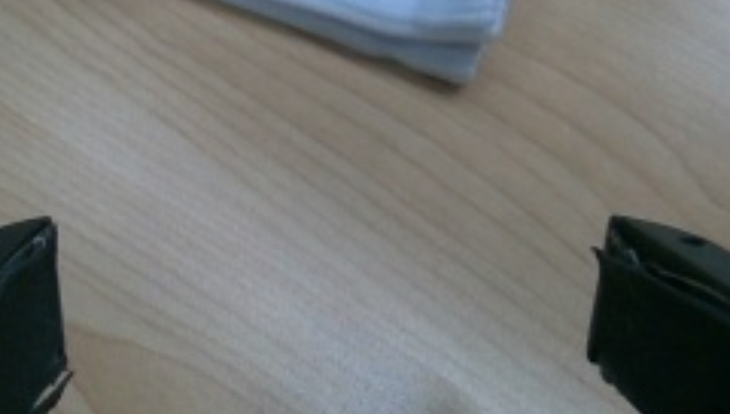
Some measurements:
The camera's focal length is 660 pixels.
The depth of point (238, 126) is 6.6 inches.
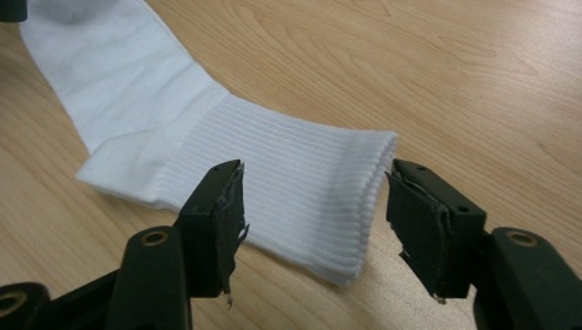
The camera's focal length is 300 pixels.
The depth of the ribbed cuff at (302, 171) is 5.8 inches.
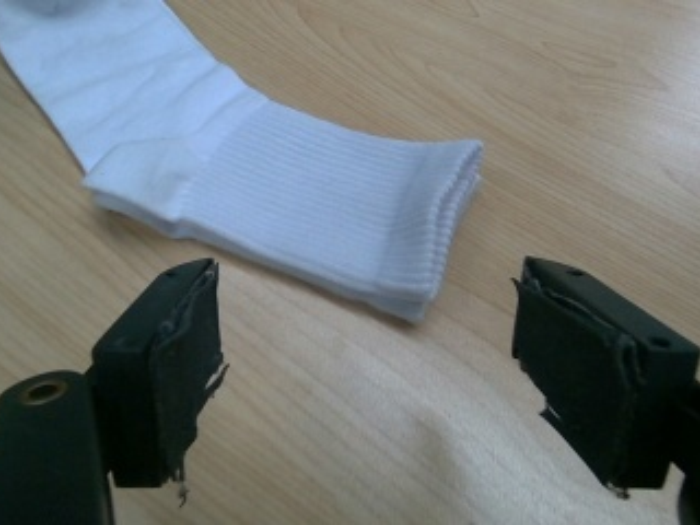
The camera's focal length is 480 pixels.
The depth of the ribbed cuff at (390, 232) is 6.9 inches.
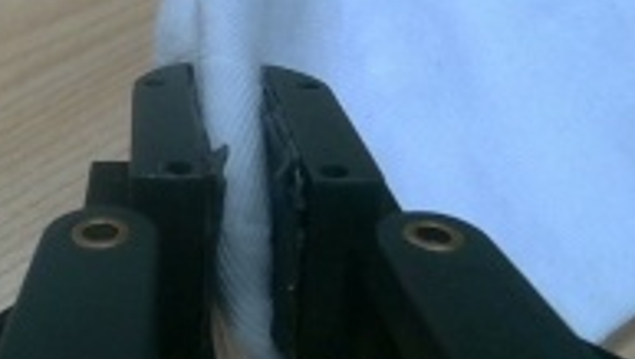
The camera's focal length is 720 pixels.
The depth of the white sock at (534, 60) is 6.2 inches.
